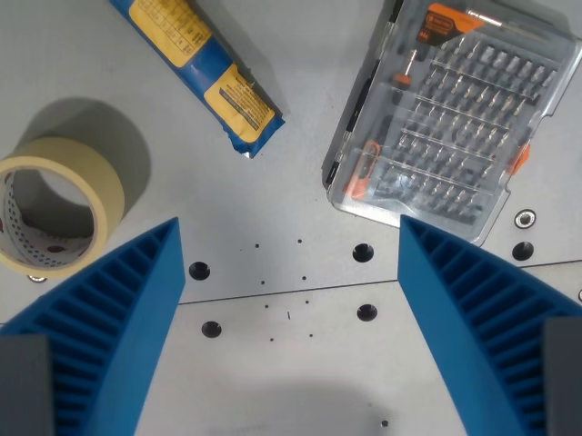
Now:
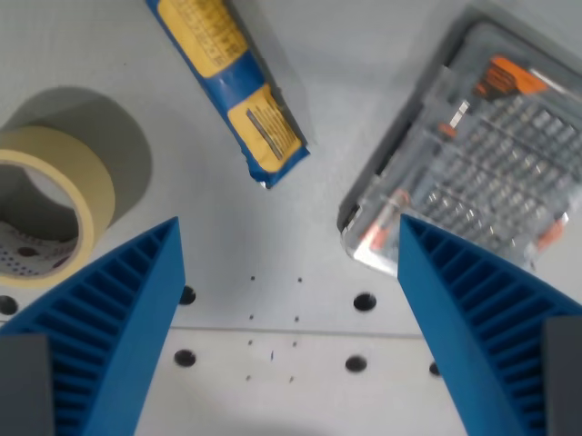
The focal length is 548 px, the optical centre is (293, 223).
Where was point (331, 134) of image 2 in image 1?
[302, 102]
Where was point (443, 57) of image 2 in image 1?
[388, 14]
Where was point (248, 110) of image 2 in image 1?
[221, 89]
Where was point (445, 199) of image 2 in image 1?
[414, 143]
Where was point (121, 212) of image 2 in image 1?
[130, 204]
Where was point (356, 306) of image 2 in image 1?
[355, 257]
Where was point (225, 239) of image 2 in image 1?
[226, 213]
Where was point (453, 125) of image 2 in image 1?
[406, 73]
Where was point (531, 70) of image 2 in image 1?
[467, 11]
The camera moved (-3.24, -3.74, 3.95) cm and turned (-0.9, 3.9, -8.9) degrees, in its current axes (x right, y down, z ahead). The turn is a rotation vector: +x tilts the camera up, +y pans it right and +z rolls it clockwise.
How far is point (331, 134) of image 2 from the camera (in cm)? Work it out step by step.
In image 1: (302, 102)
Lens distortion: small
Without the rotation = (302, 102) rotated by (0.9, -3.9, 8.9) degrees = (284, 93)
Disparity in x = 284 - 331 = -47 px
Pixels from centre = 284 - 293 = -9 px
Depth = (focal length * move right - pixels from centre * move ahead) / disparity = (548 * (-3.24) - (-9) * 3.95) / (-47) = (-1775.52 - (-35.55)) / (-47) = -1739.97 / (-47) = 37.0 cm
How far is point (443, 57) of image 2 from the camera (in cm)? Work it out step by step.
In image 1: (388, 14)
Lens distortion: small
Without the rotation = (388, 14) rotated by (0.9, -3.9, 8.9) degrees = (382, 21)
Disparity in x = 382 - 443 = -61 px
Pixels from centre = 382 - 293 = 89 px
Depth = (focal length * move right - pixels from centre * move ahead) / disparity = (548 * (-3.24) - 89 * 3.95) / (-61) = (-1775.52 - 351.55) / (-61) = -2127.07 / (-61) = 34.9 cm
